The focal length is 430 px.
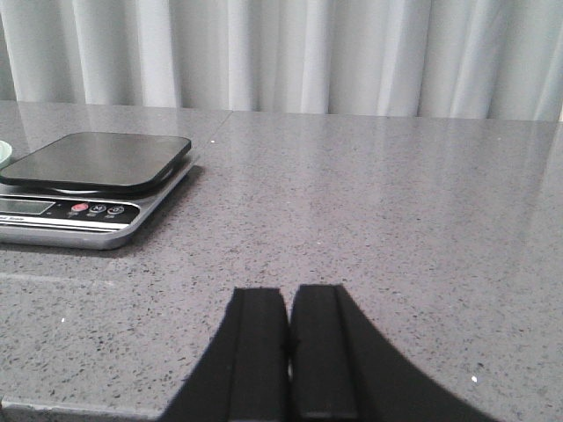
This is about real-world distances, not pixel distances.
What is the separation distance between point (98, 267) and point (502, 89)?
0.713 metres

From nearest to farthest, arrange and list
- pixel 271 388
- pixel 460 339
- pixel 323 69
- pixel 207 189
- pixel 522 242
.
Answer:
pixel 271 388 < pixel 460 339 < pixel 522 242 < pixel 207 189 < pixel 323 69

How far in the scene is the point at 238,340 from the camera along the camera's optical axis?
85mm

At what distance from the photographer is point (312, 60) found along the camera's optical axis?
0.728 meters

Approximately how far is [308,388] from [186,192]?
0.367 m

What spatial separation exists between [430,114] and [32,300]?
2.234 ft

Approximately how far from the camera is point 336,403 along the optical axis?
0.072 metres

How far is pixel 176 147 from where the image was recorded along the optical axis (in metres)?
0.440

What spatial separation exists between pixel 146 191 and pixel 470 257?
0.864 ft

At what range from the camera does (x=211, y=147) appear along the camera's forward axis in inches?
22.42

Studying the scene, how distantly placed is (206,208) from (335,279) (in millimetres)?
151

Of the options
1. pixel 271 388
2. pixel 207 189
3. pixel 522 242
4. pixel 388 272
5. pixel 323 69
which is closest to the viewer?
pixel 271 388

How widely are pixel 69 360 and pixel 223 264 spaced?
114 millimetres

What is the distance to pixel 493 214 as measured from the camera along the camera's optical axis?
396 millimetres

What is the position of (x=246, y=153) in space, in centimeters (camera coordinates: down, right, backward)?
(-6.0, -4.1, -54.9)

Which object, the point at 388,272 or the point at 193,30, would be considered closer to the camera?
the point at 388,272

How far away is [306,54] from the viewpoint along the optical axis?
72.6 centimetres

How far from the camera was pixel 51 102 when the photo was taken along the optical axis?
0.812 m

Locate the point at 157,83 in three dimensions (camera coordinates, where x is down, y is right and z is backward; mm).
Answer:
(-210, -215, -775)

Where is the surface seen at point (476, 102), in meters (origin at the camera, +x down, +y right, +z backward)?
(-0.168, 0.337, -0.745)

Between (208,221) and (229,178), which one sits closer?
(208,221)

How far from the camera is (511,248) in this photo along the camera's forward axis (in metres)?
0.340

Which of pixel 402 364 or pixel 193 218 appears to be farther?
pixel 193 218
